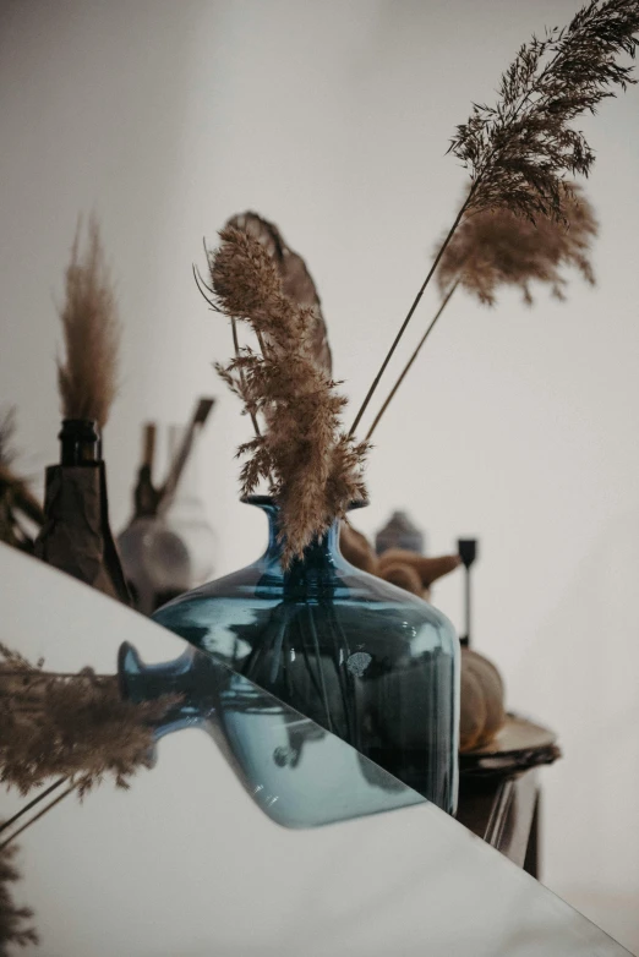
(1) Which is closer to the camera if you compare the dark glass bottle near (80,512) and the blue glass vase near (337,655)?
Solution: The blue glass vase is nearer.
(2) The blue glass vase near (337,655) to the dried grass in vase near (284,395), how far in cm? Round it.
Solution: Approximately 14 cm.
